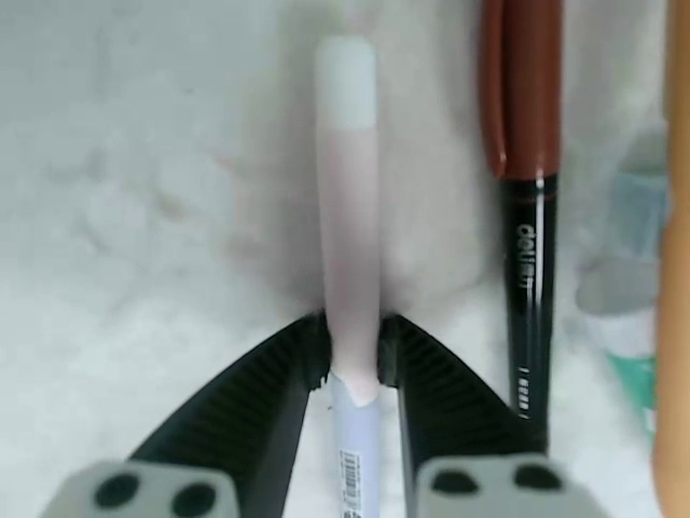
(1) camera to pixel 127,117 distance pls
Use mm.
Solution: Approximately 111 millimetres
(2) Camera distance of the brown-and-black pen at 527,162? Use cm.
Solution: Approximately 11.6 centimetres
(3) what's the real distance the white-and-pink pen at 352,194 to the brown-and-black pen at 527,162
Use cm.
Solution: Approximately 4.2 centimetres
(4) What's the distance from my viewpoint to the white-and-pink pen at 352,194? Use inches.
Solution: Approximately 4.6 inches
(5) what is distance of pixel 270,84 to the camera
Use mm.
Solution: Approximately 110 millimetres
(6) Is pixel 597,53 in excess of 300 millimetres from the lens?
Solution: No
